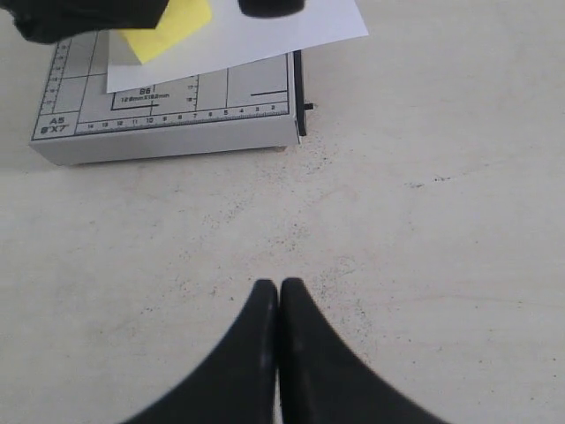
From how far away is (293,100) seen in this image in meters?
0.271

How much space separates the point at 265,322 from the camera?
91 mm

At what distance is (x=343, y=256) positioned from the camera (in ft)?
0.859

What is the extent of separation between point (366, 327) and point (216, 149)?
5.90 inches

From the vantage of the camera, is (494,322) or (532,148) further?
(532,148)

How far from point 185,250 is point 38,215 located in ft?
0.383

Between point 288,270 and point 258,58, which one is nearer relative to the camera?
point 288,270

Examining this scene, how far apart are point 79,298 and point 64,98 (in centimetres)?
13.6

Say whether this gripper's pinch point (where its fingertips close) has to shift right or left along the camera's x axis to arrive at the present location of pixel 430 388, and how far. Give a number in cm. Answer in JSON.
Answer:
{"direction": "right", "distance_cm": 7.7}

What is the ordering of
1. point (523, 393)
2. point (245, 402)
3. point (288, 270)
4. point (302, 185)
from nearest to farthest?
1. point (245, 402)
2. point (523, 393)
3. point (288, 270)
4. point (302, 185)

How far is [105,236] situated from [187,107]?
103mm

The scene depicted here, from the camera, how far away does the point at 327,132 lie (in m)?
0.303

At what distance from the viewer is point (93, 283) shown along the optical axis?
0.281 meters

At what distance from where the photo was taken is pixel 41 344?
269 mm

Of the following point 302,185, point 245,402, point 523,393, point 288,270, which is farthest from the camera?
point 302,185

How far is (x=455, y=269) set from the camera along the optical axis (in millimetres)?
248

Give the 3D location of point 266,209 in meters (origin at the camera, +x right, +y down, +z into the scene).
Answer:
(-0.010, 0.011, 0.284)

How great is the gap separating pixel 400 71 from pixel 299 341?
0.272 metres

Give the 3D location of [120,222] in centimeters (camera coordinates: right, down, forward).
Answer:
(-10.9, 2.0, 29.8)

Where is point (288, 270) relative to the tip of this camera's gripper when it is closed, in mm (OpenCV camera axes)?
(5, 15, 144)

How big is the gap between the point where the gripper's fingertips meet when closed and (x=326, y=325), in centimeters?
3.1

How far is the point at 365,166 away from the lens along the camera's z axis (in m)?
0.286

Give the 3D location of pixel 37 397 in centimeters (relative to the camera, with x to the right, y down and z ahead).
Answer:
(-14.1, 11.9, 25.5)

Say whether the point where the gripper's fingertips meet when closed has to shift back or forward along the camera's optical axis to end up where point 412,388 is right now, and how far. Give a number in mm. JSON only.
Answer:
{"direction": "forward", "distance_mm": 106}

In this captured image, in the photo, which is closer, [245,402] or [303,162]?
[245,402]

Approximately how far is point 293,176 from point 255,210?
0.035m

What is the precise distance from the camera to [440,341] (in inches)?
9.18
